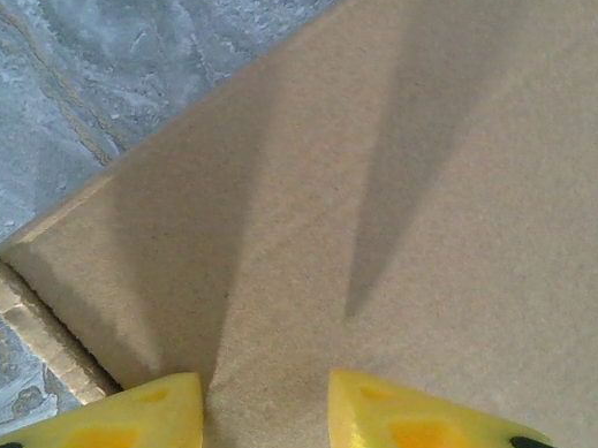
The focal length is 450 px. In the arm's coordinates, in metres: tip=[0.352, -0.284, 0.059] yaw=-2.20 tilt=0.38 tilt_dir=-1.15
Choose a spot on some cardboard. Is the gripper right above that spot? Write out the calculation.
Cardboard: at (386, 203)
Going straight down, the gripper lands at: (258, 388)
Gap right in the picture ≈ 0.027 m
Gap up in the picture ≈ 0.039 m
Picture right, in the arm's axes = (cos(yaw), sin(yaw)) = (cos(-2.20), sin(-2.20)) = (-0.589, -0.808)
Picture up, in the arm's axes = (-sin(yaw), cos(yaw)) = (0.808, -0.589)
Move = gap right × picture right + gap up × picture up = 0.027 × (-0.589, -0.808) + 0.039 × (0.808, -0.589) = (0.016, -0.045) m
Target = tip + move = (0.352, -0.284) + (0.016, -0.045) = (0.368, -0.329) m
Distance to move = √(0.016² + (-0.045)²) = 0.048 m
Lined up (within 0.02 m)? 0.048 ≥ 0.02, so no
